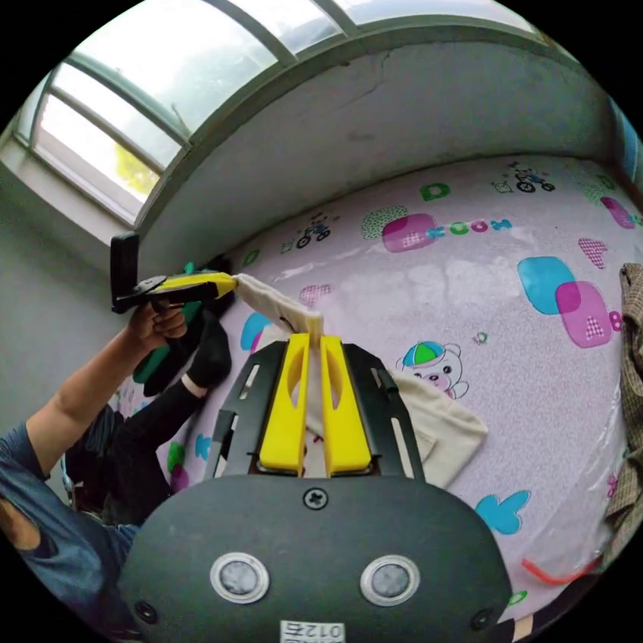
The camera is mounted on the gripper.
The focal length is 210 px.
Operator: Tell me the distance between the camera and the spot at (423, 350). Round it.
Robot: roughly 29 centimetres
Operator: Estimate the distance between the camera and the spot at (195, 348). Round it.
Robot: roughly 60 centimetres
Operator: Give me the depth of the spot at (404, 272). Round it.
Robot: roughly 37 centimetres
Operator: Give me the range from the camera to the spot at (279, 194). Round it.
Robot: roughly 61 centimetres
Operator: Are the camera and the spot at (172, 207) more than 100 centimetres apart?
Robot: no
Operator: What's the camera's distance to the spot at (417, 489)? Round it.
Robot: roughly 4 centimetres
